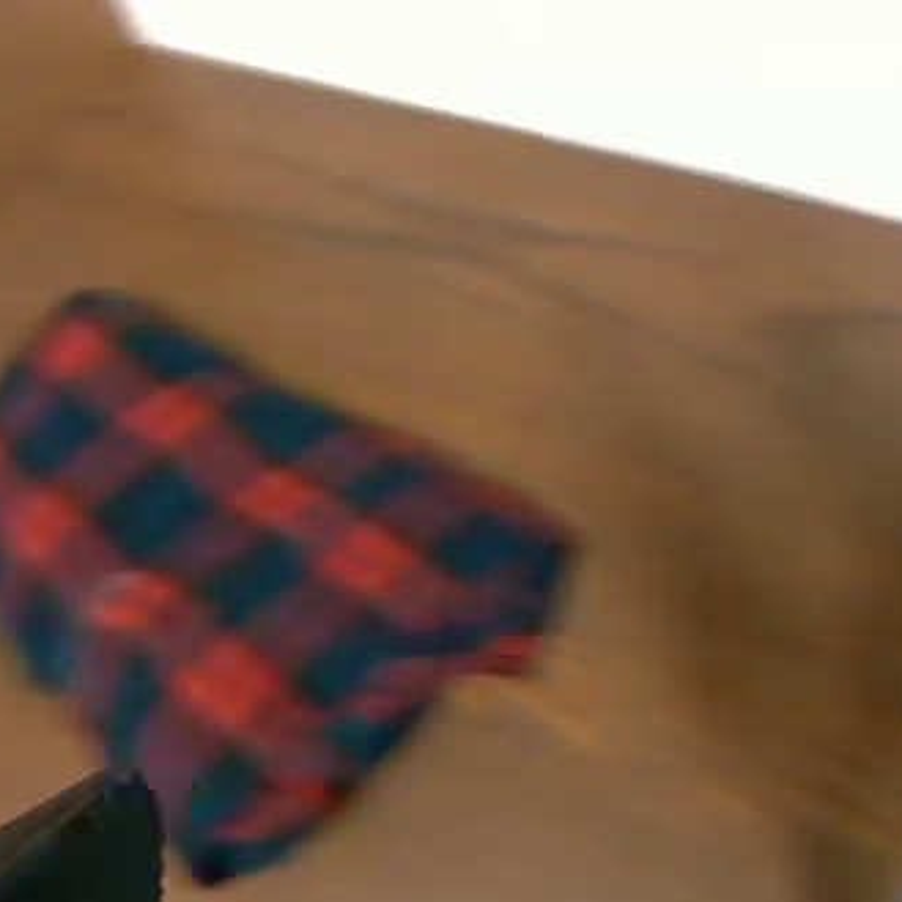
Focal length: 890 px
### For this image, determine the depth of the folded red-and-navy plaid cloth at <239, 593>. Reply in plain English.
The folded red-and-navy plaid cloth at <239, 593> lies at roughly 38.0 centimetres from the camera.

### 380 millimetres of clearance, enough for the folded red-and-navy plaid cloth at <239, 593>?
yes

